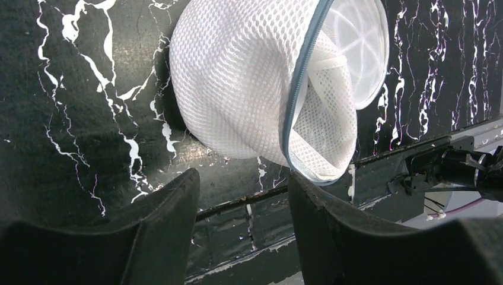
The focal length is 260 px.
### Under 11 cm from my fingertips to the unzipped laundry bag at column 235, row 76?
yep

